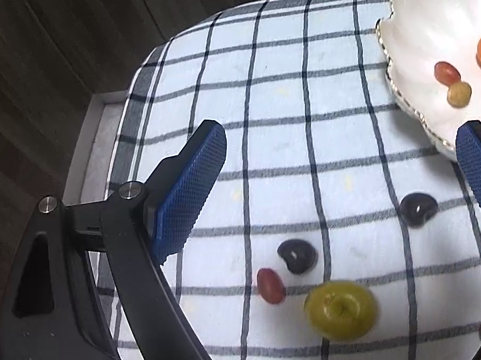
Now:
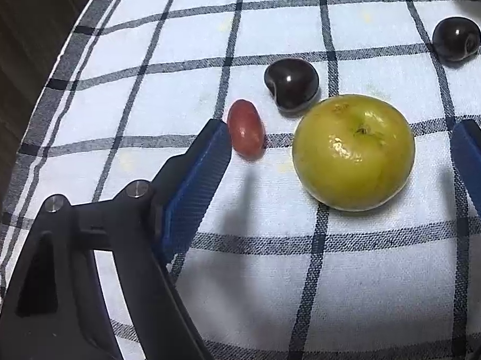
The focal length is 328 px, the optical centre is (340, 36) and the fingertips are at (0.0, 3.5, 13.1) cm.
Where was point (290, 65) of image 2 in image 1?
[295, 245]
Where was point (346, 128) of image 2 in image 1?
[334, 310]
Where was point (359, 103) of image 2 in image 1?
[341, 293]
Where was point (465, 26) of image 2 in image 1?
[425, 202]
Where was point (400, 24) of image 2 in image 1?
[375, 191]
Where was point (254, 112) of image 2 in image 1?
[275, 276]
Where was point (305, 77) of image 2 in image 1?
[306, 254]
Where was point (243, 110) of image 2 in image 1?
[267, 276]
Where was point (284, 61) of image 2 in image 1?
[289, 242]
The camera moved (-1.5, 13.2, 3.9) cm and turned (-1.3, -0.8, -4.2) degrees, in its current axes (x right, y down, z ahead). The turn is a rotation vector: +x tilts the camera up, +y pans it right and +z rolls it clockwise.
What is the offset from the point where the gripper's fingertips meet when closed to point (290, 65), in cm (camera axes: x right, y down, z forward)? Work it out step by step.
Same point in image 1: (295, 245)
Lens distortion: too large to triangulate
Estimated depth ≈ 16.4 cm
Right of the camera = (x − centre x) × depth ÷ focal length = (290 − 340) × 16.4 ÷ 328 = -2.5 cm
Down from the camera = (y − centre y) × depth ÷ focal length = (65 − 36) × 16.4 ÷ 328 = 1.4 cm
Offset = (right, down, depth) − fingertips = (-2.5, 1.4, 16.4) − (0.0, 3.5, 13.1) = (-2.5, -2.1, 3.3) cm
Between the fingers? no
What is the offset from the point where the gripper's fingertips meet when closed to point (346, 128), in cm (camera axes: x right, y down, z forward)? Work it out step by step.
Same point in image 1: (334, 310)
Lens distortion: too large to triangulate
Estimated depth ≈ 11.3 cm
Right of the camera = (x − centre x) × depth ÷ focal length = (346 − 340) × 11.3 ÷ 328 = 0.2 cm
Down from the camera = (y − centre y) × depth ÷ focal length = (128 − 36) × 11.3 ÷ 328 = 3.2 cm
Offset = (right, down, depth) − fingertips = (0.2, 3.2, 11.3) − (0.0, 3.5, 13.1) = (0.2, -0.3, -1.8) cm
Between the fingers? yes
